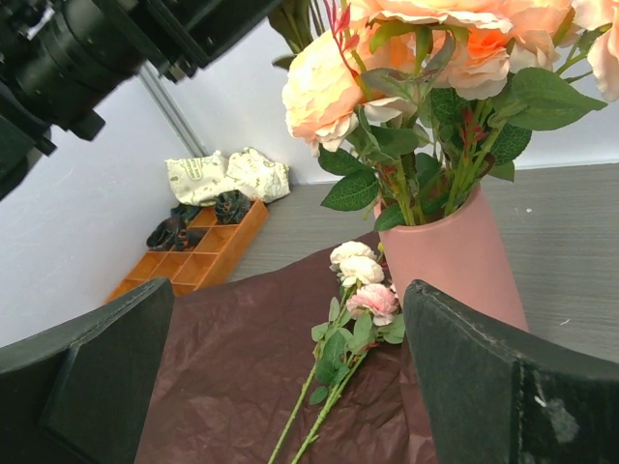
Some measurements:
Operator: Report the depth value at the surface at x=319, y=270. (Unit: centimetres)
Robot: Approx. 75.1 cm
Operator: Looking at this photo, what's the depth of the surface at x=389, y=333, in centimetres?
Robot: Approx. 56.4 cm
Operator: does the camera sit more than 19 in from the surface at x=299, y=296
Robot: Yep
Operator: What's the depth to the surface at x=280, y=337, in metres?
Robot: Approx. 0.673 m
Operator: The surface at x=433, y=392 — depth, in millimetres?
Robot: Approx. 119 mm
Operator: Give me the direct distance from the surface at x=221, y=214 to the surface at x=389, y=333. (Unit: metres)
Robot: Approx. 0.498 m
